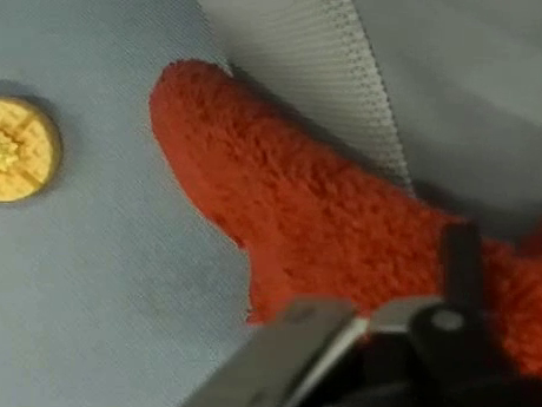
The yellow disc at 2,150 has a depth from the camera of 640 mm.
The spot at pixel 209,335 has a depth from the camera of 673 mm.
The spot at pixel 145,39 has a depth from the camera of 634 mm.
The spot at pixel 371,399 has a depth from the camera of 116 mm.
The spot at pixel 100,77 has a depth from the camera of 642 mm.
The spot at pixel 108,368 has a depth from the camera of 684 mm.
